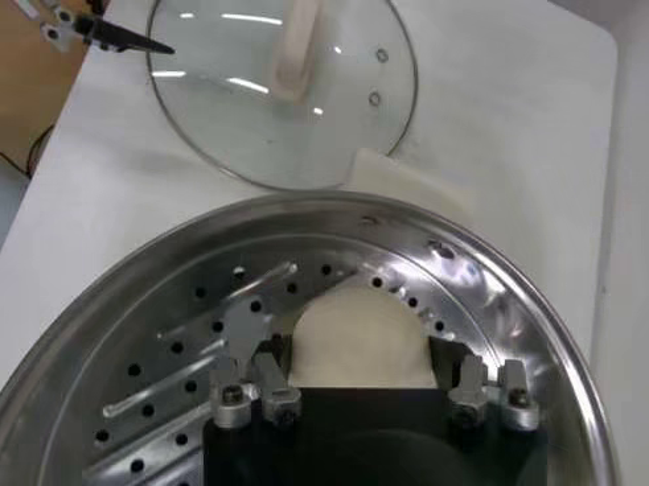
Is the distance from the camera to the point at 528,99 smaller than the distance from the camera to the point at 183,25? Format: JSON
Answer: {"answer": false}
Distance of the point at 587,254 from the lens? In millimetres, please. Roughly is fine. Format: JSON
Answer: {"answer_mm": 505}
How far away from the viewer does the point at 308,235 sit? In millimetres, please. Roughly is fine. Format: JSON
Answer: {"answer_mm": 260}
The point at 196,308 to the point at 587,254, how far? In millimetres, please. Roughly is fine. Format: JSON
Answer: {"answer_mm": 464}
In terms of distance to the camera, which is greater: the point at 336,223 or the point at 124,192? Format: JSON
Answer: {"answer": "point at 124,192"}
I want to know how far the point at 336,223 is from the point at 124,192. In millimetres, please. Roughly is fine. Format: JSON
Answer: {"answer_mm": 253}
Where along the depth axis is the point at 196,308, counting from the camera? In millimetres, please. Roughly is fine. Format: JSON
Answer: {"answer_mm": 253}
